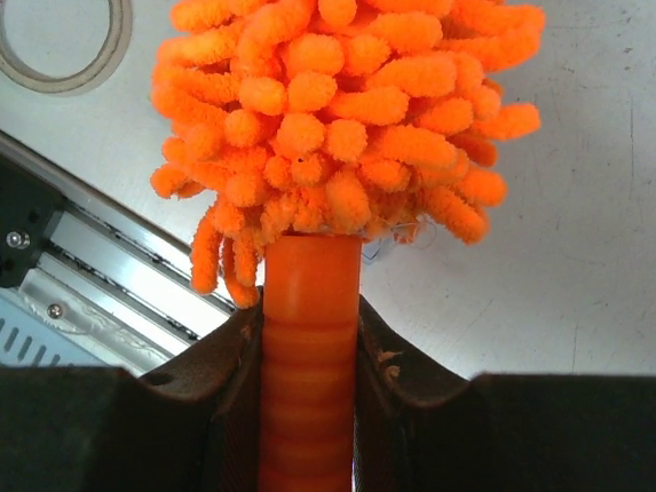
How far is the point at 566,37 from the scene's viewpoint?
251 millimetres

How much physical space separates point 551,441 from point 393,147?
0.07 m

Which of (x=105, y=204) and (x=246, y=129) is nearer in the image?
(x=246, y=129)

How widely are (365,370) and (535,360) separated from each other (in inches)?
7.86

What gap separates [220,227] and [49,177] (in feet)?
0.77

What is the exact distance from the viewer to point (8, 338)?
0.946 ft

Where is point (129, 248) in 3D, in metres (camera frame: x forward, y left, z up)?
(0.283, 0.125, -0.002)

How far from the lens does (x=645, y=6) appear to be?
247 mm

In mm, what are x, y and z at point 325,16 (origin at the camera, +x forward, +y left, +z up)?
(93, 0, 47)

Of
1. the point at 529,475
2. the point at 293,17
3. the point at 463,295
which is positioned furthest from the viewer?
the point at 463,295

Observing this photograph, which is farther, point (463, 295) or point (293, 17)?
point (463, 295)

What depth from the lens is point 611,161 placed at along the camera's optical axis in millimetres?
253

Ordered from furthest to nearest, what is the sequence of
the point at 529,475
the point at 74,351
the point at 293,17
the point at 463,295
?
the point at 74,351 → the point at 463,295 → the point at 293,17 → the point at 529,475

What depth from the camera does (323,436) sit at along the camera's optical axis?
0.11 m

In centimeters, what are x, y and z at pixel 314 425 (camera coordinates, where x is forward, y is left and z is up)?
(10.9, 0.3, -4.3)

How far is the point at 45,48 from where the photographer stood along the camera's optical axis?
0.28 meters

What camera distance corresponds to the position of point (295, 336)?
0.358ft

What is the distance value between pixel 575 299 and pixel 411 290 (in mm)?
92

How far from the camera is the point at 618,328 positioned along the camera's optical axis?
0.848ft

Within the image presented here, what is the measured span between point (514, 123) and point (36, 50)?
0.970 feet

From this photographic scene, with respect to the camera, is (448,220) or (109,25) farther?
(109,25)

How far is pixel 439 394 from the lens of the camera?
73 millimetres

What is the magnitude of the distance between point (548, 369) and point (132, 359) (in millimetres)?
252
